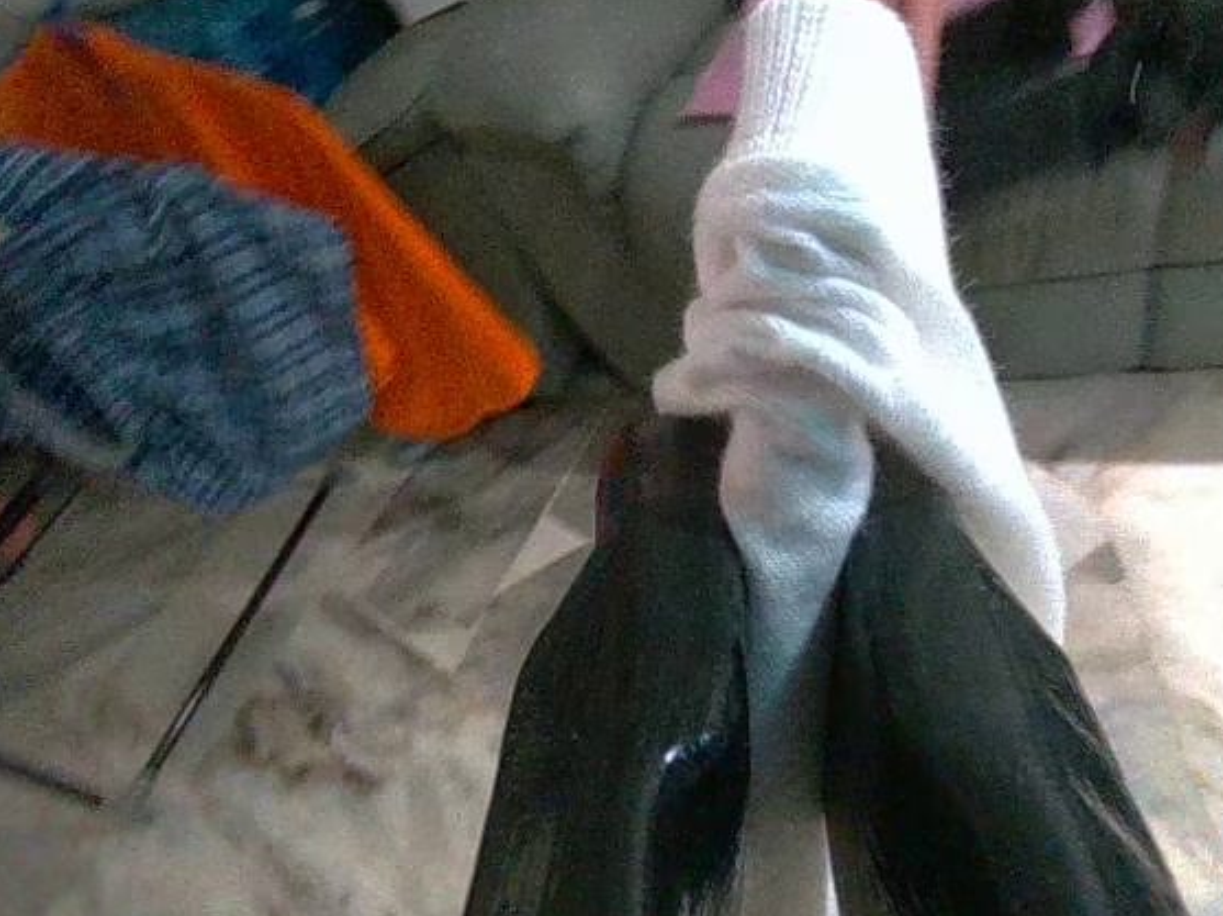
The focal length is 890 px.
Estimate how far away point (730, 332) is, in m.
0.07
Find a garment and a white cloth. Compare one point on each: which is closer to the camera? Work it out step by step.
Garment: pixel (178, 348), depth ~ 79.4 cm
White cloth: pixel (828, 321), depth ~ 7.1 cm
Depths: 7.1 < 79.4
Closer to the camera: white cloth
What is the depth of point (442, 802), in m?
0.96
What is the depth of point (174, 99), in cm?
82.7
